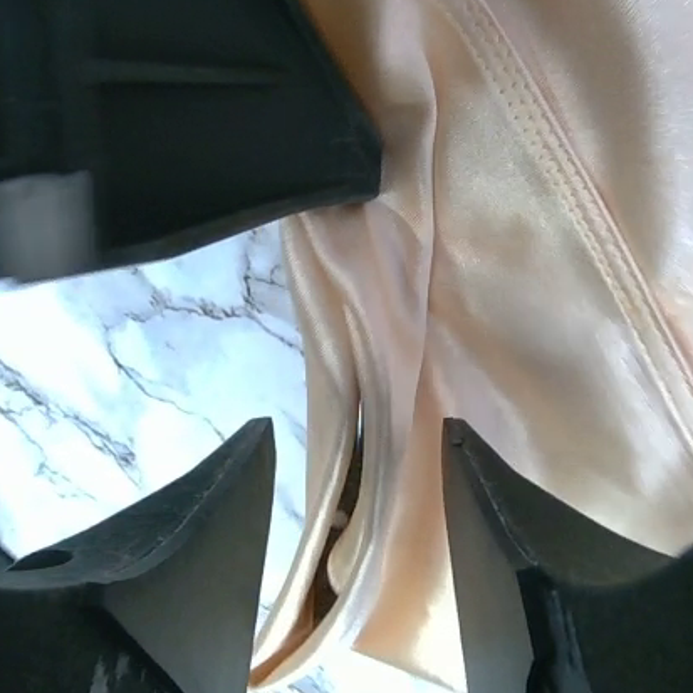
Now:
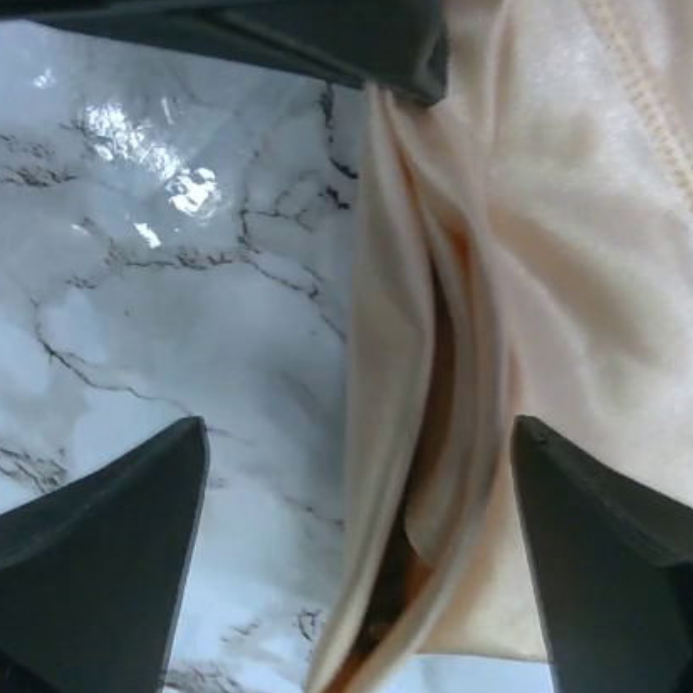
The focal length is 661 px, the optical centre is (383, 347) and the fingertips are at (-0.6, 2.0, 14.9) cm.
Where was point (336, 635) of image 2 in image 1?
[277, 615]
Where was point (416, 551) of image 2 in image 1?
[331, 581]
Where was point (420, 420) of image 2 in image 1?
[347, 463]
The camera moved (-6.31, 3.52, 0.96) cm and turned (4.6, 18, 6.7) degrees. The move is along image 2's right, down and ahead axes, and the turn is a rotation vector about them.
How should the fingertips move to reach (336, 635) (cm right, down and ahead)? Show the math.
Same point in image 1: (277, 615)
Lens distortion: small
Corrected for the turn = (277, 615) rotated by (-4.6, -18, -6.7) degrees = (78, 737)
Shift in x = 78 - 336 = -258 px
Pixels from centre = 78 - 383 = -305 px
Depth = (focal length * move right - pixels from centre * move ahead) / shift = (661 * (-6.31) - (-305) * 0.96) / (-258) = (-4170.91 - (-292.8)) / (-258) = -3878.11 / (-258) = 15.0 cm
Right of the camera = (x - centre x) * depth / focal length = (336 - 383) * 15.0 / 661 = -1.1 cm
Down from the camera = (y - centre y) * depth / focal length = (635 - 347) * 15.0 / 661 = 6.5 cm
From the fingertips = (right, down, depth) - fingertips = (-1.1, 6.5, 15.0) - (-0.6, 2.0, 14.9) = (-0.5, 4.5, 0.1) cm
Is that point where the fingertips would close? no
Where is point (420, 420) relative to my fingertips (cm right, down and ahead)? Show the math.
Same point in image 1: (347, 463)
Lens distortion: small
Corrected for the turn = (347, 463) rotated by (-4.6, -18, -6.7) degrees = (144, 545)
Shift in x = 144 - 420 = -276 px
Pixels from centre = 144 - 383 = -239 px
Depth = (focal length * move right - pixels from centre * move ahead) / shift = (661 * (-6.31) - (-239) * 0.96) / (-276) = (-4170.91 - (-229.44)) / (-276) = -3941.47 / (-276) = 14.3 cm
Right of the camera = (x - centre x) * depth / focal length = (420 - 383) * 14.3 / 661 = 0.8 cm
Down from the camera = (y - centre y) * depth / focal length = (420 - 347) * 14.3 / 661 = 1.6 cm
From the fingertips = (right, down, depth) - fingertips = (0.8, 1.6, 14.3) - (-0.6, 2.0, 14.9) = (1.4, -0.4, -0.6) cm
Is that point where the fingertips would close? yes
